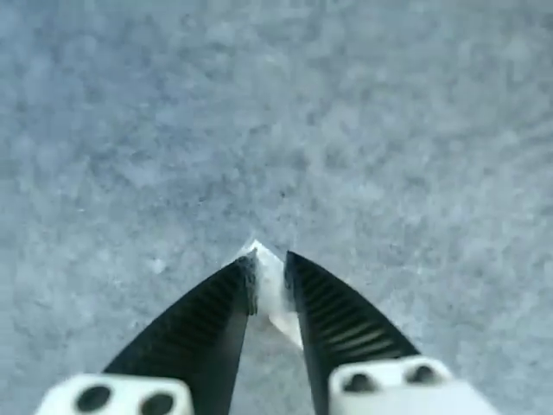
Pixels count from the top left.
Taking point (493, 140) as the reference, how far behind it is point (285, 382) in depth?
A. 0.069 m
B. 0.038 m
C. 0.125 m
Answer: B
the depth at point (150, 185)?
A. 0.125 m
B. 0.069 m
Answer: A
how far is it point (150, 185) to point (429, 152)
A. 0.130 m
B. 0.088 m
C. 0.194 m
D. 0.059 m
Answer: B
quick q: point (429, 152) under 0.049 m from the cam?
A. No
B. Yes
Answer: A
